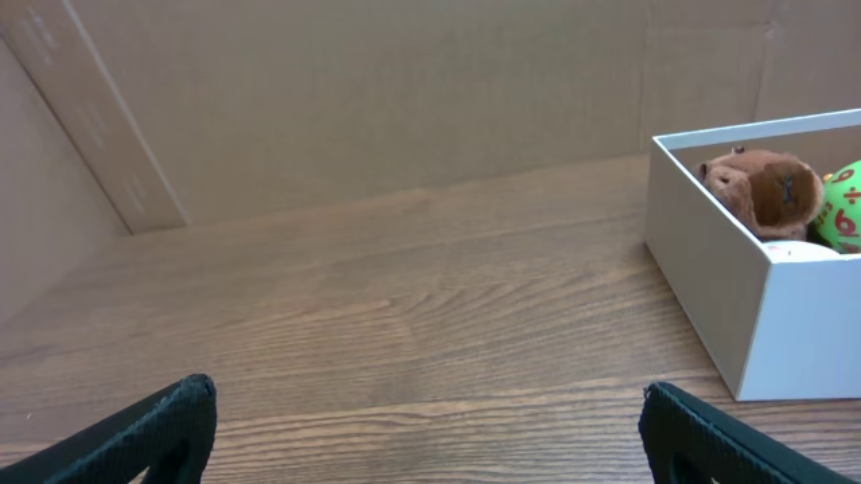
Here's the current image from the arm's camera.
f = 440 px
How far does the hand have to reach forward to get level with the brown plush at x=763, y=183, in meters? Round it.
To be level with the brown plush at x=763, y=183, the gripper must still advance 0.19 m.
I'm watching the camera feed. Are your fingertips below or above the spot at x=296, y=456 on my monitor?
The fingertips appear above the spot at x=296, y=456 in the picture.
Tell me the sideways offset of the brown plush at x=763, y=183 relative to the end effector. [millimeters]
The lateral move that lines the hand up with the brown plush at x=763, y=183 is 212 mm right.
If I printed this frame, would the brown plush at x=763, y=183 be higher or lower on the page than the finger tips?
In the frame, the brown plush at x=763, y=183 appears higher than the finger tips.
